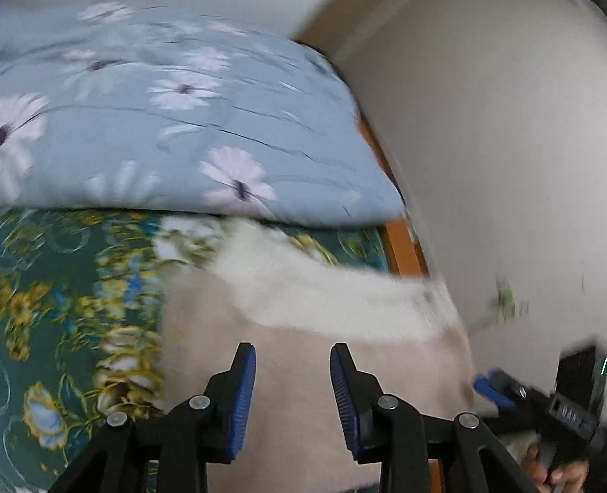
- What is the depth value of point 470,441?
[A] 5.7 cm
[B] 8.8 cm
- [A] 5.7 cm
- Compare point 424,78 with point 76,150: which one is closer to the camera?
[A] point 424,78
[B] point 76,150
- [B] point 76,150
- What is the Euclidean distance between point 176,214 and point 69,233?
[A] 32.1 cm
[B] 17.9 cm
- [B] 17.9 cm
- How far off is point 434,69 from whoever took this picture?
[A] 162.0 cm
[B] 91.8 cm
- [A] 162.0 cm
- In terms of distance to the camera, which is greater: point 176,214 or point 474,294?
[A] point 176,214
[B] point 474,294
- [B] point 474,294
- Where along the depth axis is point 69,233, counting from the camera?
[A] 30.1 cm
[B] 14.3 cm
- [A] 30.1 cm
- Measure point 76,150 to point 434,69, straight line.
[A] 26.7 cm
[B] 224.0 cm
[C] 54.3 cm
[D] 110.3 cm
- [B] 224.0 cm
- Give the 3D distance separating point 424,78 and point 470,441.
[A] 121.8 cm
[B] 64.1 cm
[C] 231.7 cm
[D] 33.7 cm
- [C] 231.7 cm
